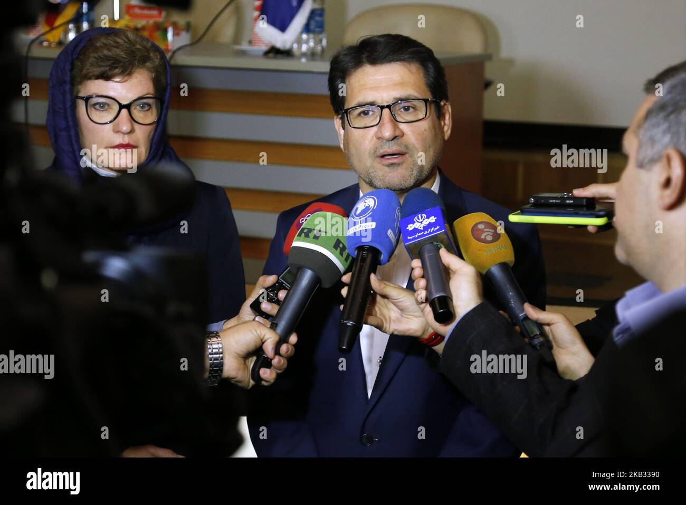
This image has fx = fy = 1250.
Compute the norm of the vector from the green phone case located at (556, 219) to the woman's eyeglasses located at (114, 107).
A) 0.9m
B) 2.0m
C) 1.3m
=> A) 0.9m
Estimate how far from the lens the yellow microphone located at (499, 271) is.
A) 0.8m
B) 7.7m
C) 1.6m
D) 3.5m
=> C) 1.6m
Please tell me the depth of the green phone case located at (556, 219) as seen from the camera.
A) 2.8m
B) 0.9m
C) 4.8m
D) 1.6m
=> D) 1.6m
Which of the blue microphone located at (367, 255) and the spot at (344, 98) is the camera farther from?
A) the blue microphone located at (367, 255)
B) the spot at (344, 98)
=> B) the spot at (344, 98)
The spot at (171, 336): more than 2m from the lens or not?
A) No
B) Yes
=> A) No
What distance separates the spot at (344, 98) from the black microphone located at (311, 274)? Give it in m.
=> 0.5m
